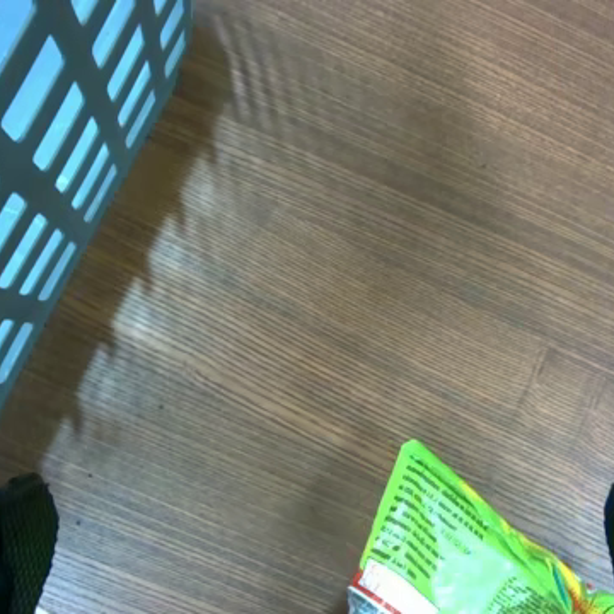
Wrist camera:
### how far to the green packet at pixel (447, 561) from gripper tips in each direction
52 mm right; 140 mm down; 103 mm forward.

